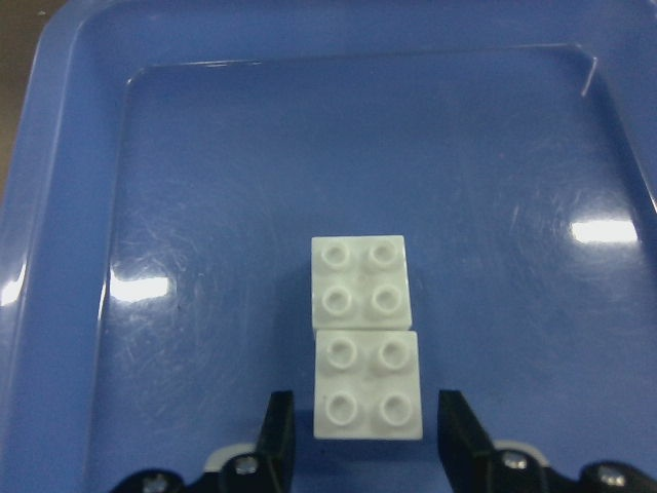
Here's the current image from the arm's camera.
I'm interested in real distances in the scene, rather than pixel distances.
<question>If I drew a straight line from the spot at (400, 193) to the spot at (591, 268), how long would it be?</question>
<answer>8 cm</answer>
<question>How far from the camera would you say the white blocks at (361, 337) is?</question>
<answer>15 cm</answer>
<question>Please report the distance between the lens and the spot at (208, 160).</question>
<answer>20 cm</answer>
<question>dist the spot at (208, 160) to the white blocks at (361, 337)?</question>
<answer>10 cm</answer>
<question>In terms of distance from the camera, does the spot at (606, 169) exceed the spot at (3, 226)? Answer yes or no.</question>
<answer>yes</answer>
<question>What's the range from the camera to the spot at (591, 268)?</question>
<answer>18 cm</answer>
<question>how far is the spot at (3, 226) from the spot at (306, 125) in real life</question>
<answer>12 cm</answer>
